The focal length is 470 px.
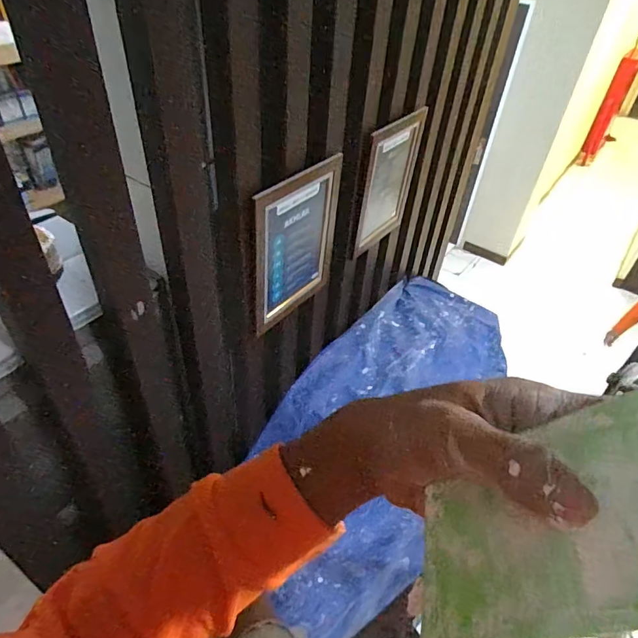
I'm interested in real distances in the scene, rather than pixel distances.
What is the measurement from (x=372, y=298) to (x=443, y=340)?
0.439 metres

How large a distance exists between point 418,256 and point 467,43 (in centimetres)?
111.6

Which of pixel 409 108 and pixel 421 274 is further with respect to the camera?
pixel 421 274

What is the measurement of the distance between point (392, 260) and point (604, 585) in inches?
92.82

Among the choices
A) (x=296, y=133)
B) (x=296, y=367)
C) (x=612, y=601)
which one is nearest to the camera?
(x=612, y=601)

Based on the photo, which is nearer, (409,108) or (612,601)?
(612,601)

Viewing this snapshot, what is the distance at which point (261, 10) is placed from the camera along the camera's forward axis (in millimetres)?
1100

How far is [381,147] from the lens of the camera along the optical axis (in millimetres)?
1798

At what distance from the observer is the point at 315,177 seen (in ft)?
5.021

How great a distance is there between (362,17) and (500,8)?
3.783 feet

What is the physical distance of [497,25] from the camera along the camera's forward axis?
217.7cm

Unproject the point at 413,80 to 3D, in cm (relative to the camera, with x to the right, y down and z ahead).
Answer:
(36.2, -90.8, 178.7)

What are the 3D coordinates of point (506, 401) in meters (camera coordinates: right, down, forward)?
(0.087, 0.038, 0.217)

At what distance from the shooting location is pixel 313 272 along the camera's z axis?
1809 millimetres

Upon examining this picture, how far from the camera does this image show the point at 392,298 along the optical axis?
259.1cm

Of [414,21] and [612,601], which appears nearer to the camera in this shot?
[612,601]

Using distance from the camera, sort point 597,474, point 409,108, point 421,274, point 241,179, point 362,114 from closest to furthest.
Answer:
point 597,474, point 241,179, point 362,114, point 409,108, point 421,274

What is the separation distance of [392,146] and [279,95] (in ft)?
2.392

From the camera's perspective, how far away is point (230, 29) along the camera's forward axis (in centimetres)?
103.5

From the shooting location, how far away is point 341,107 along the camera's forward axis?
1495 mm

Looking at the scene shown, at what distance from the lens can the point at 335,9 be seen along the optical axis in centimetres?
128.3

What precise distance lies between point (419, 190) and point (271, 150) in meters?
1.186

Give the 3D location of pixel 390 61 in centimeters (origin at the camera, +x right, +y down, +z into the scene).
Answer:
(24.5, -87.6, 159.4)
